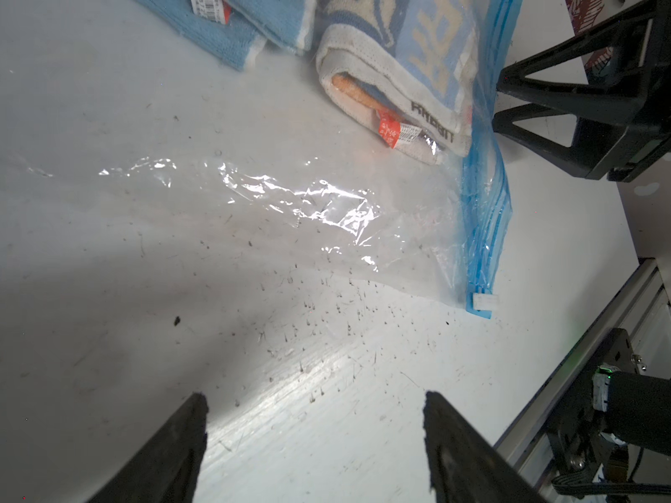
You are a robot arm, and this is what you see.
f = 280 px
> Compute the depth of the surface at x=375, y=260 in camera coordinates. Tell me briefly.
Its depth is about 0.193 metres.
> Estimate how far from the lens the folded towel at x=392, y=78 is. Tell me briefly.
The folded towel at x=392, y=78 sits about 0.174 metres away.
> Tell me how far into the scene the surface at x=556, y=288 sits, measured from the camera. Tell me briefly.
About 0.322 metres.
